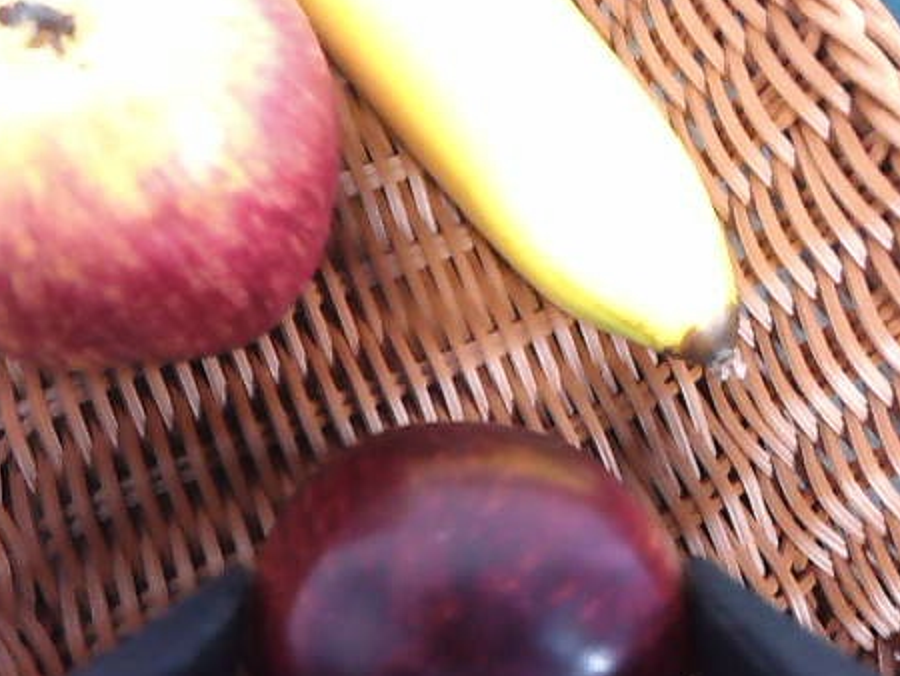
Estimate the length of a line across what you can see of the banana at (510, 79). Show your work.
Physical span: about 3.8 cm
Edge pixels: (416, 158), (585, 18)
Span in pixels = sqrt((585 - 416)^2 + (158 - 18)^2) = 219 px
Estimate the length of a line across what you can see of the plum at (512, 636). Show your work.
Physical span: about 5.1 cm
Edge pixels: (253, 636), (689, 636)
Span in pixels = 689 - 253 = 436 px
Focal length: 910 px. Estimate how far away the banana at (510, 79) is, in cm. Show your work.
Distance = focal length * physical span / span in pixels = 910 * 3.8 / 219 = 15.8 cm
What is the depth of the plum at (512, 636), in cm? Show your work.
Distance = focal length * physical span / span in pixels = 910 * 5.1 / 436 = 10.6 cm
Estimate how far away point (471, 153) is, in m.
0.15
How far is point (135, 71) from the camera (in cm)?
11.5
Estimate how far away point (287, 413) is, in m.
0.17
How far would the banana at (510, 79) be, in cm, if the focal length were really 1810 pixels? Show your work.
Distance = focal length * physical span / span in pixels = 1810 * 3.8 / 219 = 31.4 cm
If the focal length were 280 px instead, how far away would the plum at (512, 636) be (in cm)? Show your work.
Distance = focal length * physical span / span in pixels = 280 * 5.1 / 436 = 3.3 cm
